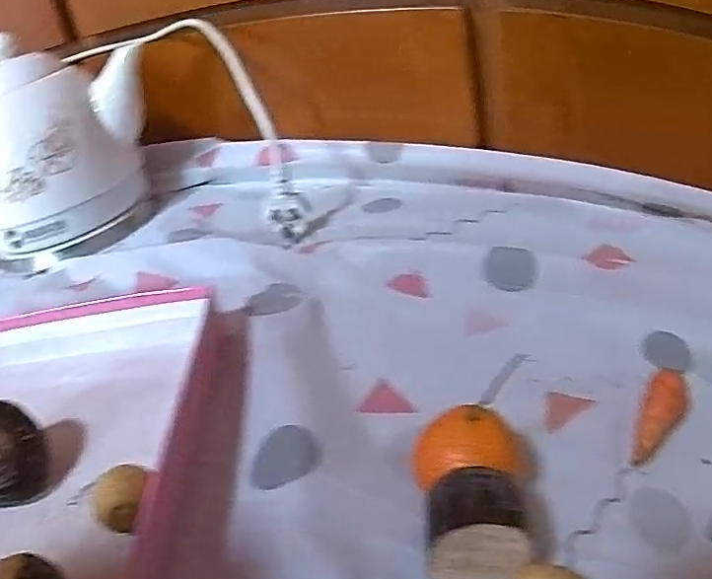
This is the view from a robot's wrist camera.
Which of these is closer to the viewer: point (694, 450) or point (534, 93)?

point (694, 450)

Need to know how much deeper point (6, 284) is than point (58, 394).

approximately 14.4 cm

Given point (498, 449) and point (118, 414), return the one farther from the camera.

point (118, 414)

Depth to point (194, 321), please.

approximately 30.9 cm

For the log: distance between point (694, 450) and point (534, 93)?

approximately 30.7 cm

